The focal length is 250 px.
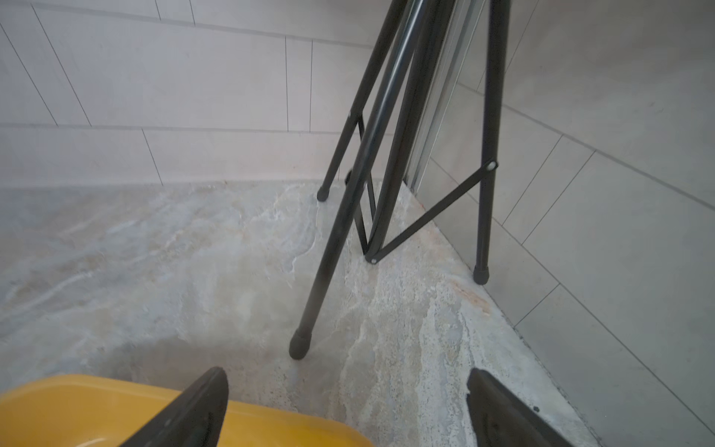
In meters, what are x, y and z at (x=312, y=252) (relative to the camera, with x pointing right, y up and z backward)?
(-0.045, -0.020, -0.333)

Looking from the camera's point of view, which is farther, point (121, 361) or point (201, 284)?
point (201, 284)

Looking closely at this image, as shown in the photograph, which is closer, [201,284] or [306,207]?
[201,284]

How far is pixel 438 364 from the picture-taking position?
250mm

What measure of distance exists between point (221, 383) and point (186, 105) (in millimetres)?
407

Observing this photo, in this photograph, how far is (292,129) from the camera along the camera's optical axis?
16.57 inches

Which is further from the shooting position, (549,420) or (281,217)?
(281,217)

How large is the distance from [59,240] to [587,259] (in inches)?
23.38

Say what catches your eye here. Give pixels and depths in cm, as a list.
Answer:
- tripod leg [309, 309]: 21.2 cm

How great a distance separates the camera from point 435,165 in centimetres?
47.0

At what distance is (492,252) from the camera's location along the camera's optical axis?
37.0cm

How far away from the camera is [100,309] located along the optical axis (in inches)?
9.65

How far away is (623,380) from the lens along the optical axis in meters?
0.241

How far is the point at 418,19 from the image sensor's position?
151mm

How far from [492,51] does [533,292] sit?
0.269 metres

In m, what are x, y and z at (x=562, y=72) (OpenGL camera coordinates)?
(0.229, 0.162, -0.266)

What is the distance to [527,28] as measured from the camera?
0.296m

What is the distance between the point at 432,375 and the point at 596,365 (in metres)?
0.178
